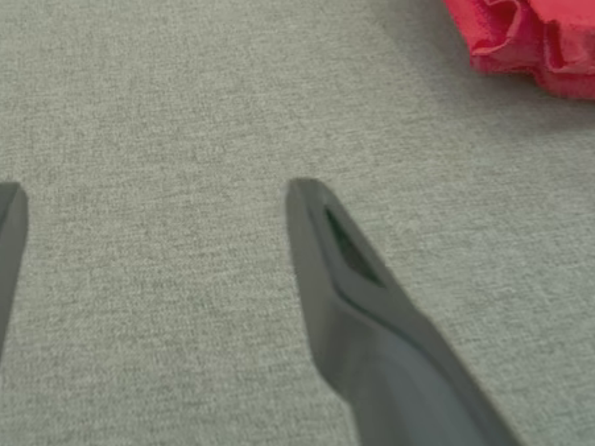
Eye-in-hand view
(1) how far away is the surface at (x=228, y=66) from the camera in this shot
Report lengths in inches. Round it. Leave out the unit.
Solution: 10
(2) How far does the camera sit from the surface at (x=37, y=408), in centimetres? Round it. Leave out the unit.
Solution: 16
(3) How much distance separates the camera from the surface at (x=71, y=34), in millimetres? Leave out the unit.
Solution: 267
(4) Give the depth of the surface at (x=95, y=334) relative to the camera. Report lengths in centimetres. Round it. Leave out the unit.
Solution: 17
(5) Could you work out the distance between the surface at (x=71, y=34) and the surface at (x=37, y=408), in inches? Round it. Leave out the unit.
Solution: 7
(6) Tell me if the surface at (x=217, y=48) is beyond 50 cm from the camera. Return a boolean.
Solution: false
